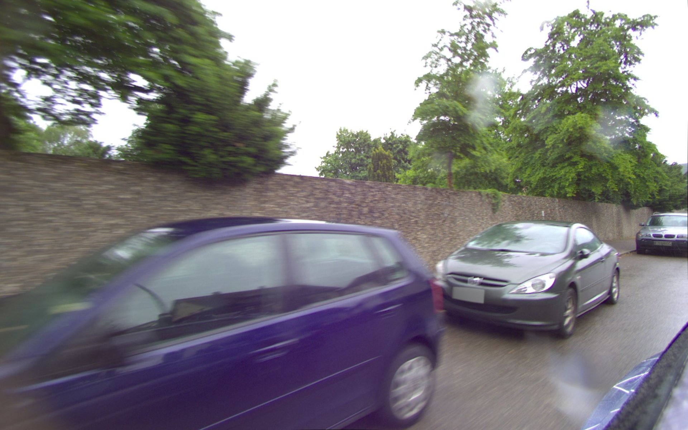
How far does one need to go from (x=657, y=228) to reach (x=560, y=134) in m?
5.30

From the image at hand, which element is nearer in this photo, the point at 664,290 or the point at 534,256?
the point at 534,256

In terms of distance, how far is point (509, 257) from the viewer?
4.62 meters

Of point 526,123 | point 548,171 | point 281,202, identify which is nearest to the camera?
point 281,202

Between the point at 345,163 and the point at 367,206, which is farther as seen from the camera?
the point at 345,163

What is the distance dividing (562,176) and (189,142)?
17215 millimetres

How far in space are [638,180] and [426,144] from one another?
44.9 feet

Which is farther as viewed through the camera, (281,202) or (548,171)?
(548,171)

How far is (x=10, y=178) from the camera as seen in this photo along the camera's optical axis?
4196 mm

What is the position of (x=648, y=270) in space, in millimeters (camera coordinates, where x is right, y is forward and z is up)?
(8363, 9641, -1544)

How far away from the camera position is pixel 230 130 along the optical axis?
17.1ft

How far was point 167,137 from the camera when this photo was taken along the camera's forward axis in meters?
4.96

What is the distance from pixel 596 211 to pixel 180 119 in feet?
70.8

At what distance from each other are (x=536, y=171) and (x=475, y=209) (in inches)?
362

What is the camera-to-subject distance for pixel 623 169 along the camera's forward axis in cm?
1580

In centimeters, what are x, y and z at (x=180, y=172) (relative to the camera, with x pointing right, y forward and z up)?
(-244, 547, 56)

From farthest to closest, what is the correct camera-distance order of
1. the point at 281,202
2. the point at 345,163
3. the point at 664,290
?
the point at 345,163, the point at 664,290, the point at 281,202

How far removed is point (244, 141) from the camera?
17.7 feet

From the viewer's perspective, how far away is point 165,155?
16.7 feet

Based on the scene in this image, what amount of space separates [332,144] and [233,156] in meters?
42.7

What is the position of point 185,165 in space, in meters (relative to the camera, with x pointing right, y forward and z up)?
(-2.33, 5.38, 0.66)

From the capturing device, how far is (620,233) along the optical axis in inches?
877

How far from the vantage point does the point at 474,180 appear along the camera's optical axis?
43.4 feet
